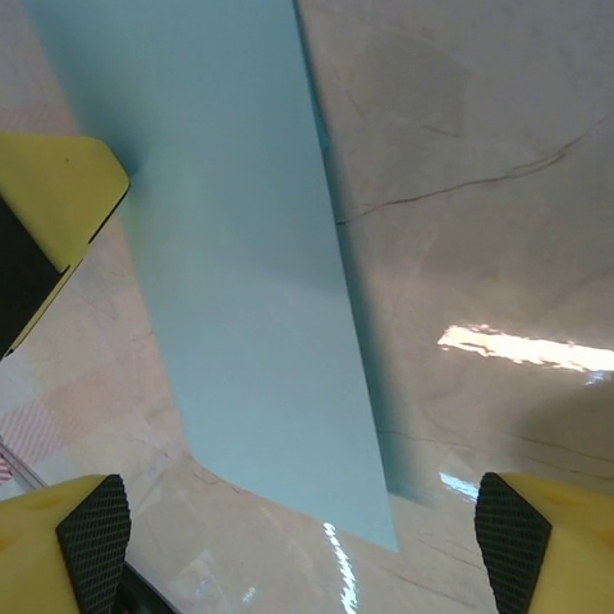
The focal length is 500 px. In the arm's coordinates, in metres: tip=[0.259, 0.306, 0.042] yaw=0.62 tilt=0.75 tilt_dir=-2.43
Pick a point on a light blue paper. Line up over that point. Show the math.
Light blue paper: at (192, 86)
Spot straight below the gripper: (397, 411)
Offset right in the picture ≈ -0.059 m
Offset up in the picture ≈ 0.064 m
Picture right, in the arm's axes = (cos(yaw), sin(yaw)) = (cos(0.62), sin(0.62)) = (0.814, 0.581)
Picture up, in the arm's axes = (-sin(yaw), cos(yaw)) = (-0.581, 0.814)
Move = offset right × picture right + offset up × picture up = -0.059 × (0.814, 0.581) + 0.064 × (-0.581, 0.814) = (-0.085, 0.018) m
Goal = tip + move = (0.259, 0.306) + (-0.085, 0.018) = (0.174, 0.324) m
Length of the move = √((-0.085)² + 0.018²) = 0.087 m
Lined up before moving (within 0.02 m)? 0.087 ≥ 0.02, so no
